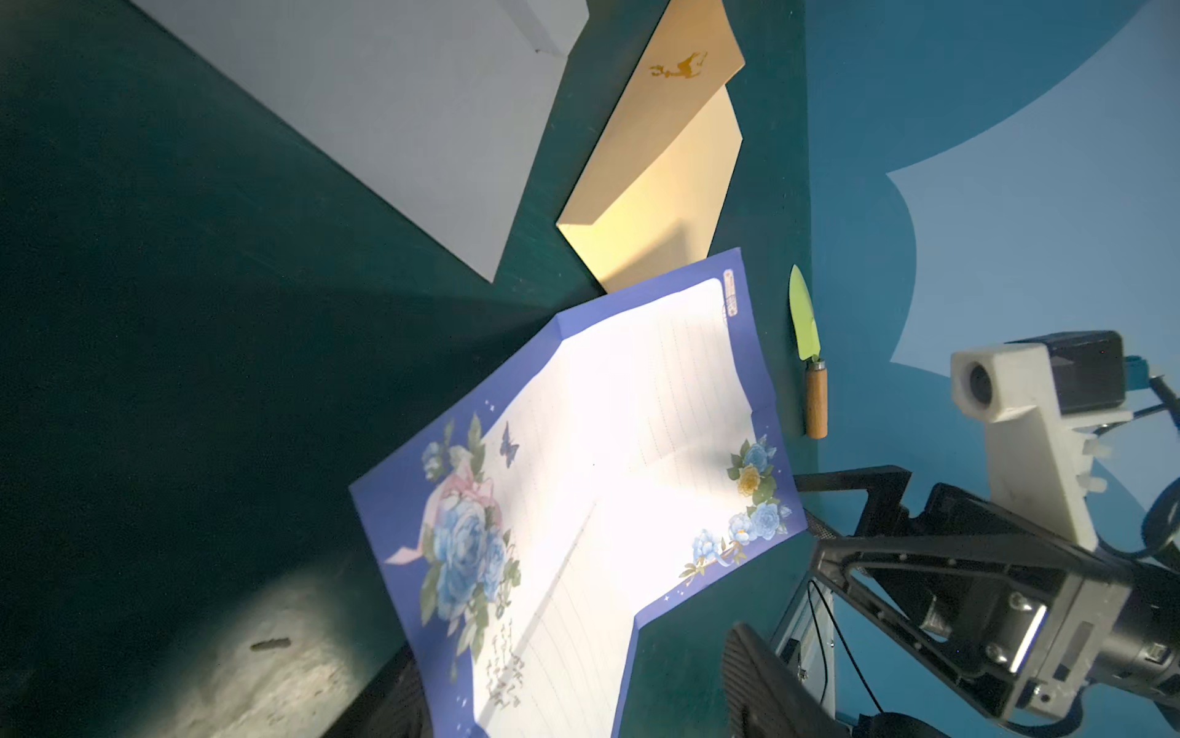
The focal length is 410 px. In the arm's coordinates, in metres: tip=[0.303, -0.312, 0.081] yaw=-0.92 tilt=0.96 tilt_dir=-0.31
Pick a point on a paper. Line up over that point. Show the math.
Paper: at (596, 485)
Where the gripper would land: (489, 586)
Error right in the image ≈ 0.084 m
Error up in the image ≈ 0.011 m
Image right, in the arm's axes = (cos(yaw), sin(yaw)) = (cos(-0.92), sin(-0.92)) = (0.606, -0.796)
Image up, in the arm's axes = (-sin(yaw), cos(yaw)) = (0.796, 0.606)
Move = error right · image right + error up · image up = 0.084 · (0.606, -0.796) + 0.011 · (0.796, 0.606) = (0.060, -0.060) m
New position = tip + move = (0.303, -0.312) + (0.060, -0.060) = (0.363, -0.372) m
Distance to move = √(0.060² + (-0.060)²) = 0.085 m
Lined up before the move (within 0.02 m)? 0.085 ≥ 0.02, so no
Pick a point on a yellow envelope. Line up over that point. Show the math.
Yellow envelope: at (641, 213)
Where the gripper would land: (489, 586)
Error right in the image ≈ 0.114 m
Error up in the image ≈ 0.143 m
Image right, in the arm's axes = (cos(yaw), sin(yaw)) = (cos(-0.92), sin(-0.92)) = (0.606, -0.796)
Image up, in the arm's axes = (-sin(yaw), cos(yaw)) = (0.796, 0.606)
Move = error right · image right + error up · image up = 0.114 · (0.606, -0.796) + 0.143 · (0.796, 0.606) = (0.183, -0.004) m
New position = tip + move = (0.303, -0.312) + (0.183, -0.004) = (0.486, -0.316) m
Distance to move = √(0.183² + (-0.004)²) = 0.183 m
Lined up before the move (within 0.02 m)? 0.183 ≥ 0.02, so no
